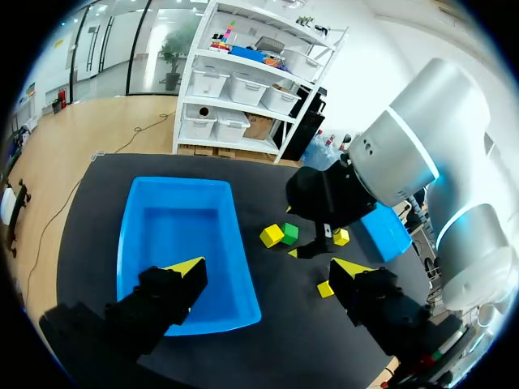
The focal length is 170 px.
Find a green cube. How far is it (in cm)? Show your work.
Pixel: (290, 231)
Edges: (289, 244), (290, 224)
Apparent size = sqrt((290 - 289)**2 + (244 - 224)**2) = 20 px
Actual size ~ 4.1 cm
Depth = focal length * actual size / apparent size = 170 * 4.1 / 20 = 34.8 cm
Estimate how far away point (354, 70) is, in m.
1.642
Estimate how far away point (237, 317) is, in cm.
20.9
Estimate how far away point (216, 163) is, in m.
0.418
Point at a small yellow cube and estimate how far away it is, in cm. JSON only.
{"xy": [325, 291], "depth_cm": 28.1}
